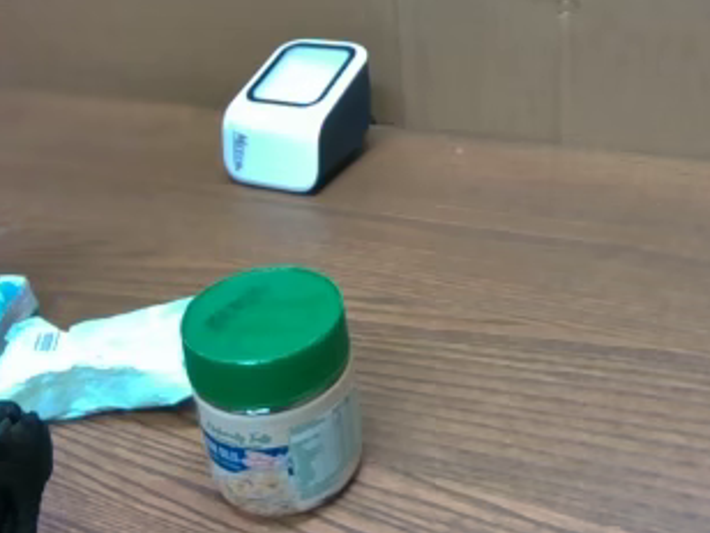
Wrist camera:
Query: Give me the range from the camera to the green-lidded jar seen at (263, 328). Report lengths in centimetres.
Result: Around 29.2 centimetres.
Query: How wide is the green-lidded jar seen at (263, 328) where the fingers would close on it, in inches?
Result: Around 2.3 inches.
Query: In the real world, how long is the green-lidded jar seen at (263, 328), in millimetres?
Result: Around 99 millimetres.
